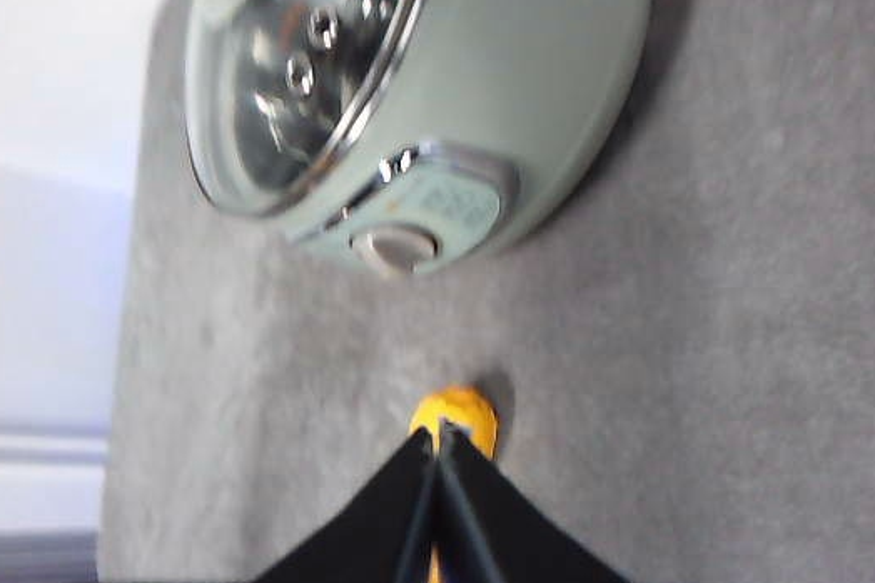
1. Which way is the pot @ (551,67) from the gripper, left or right?
right
2. would 10 cm of forward travel leave the gripper short of the pot @ (551,67)
yes
